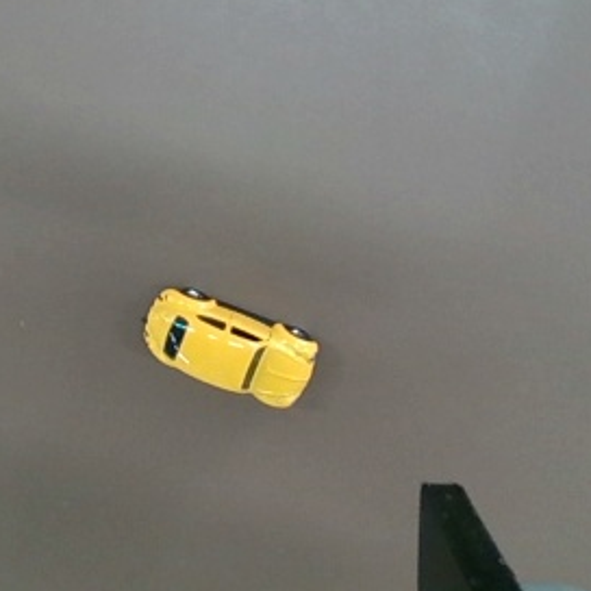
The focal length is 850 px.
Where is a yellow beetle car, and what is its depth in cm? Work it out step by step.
Location: (246, 353)
Endpoints: (146, 315), (309, 376)
Size in pixels = sqrt((309 - 146)^2 + (376 - 315)^2) = 174 px
True size: about 10.6 cm
Depth = focal length * true size / size in pixels = 850 * 10.6 / 174 = 51.8 cm
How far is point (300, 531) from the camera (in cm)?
55.1
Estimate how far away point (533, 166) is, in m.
0.506
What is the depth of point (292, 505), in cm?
54.8
